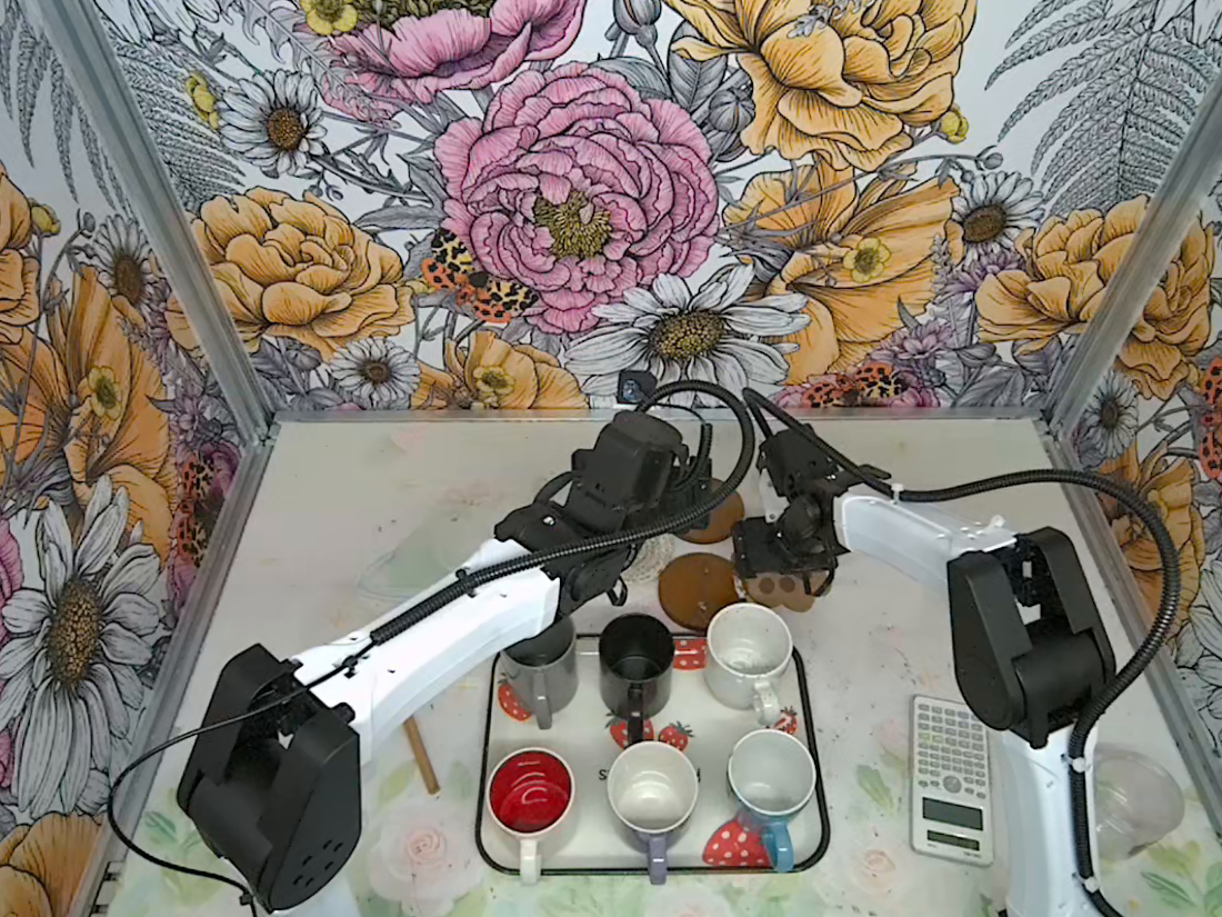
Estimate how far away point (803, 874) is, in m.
0.83
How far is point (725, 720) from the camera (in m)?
0.93
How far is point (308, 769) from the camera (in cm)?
44.4
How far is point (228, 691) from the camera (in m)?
0.47
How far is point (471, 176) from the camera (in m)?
1.00
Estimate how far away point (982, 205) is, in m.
1.04
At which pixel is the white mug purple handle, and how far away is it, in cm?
(651, 787), 87.8 cm
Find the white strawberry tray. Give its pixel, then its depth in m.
(695, 779), 0.803 m
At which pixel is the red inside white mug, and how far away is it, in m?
(530, 791), 0.860 m
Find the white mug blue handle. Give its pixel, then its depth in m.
(768, 770), 0.866 m
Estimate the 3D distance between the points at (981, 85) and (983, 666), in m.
0.68
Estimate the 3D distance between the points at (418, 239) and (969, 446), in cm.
82.5
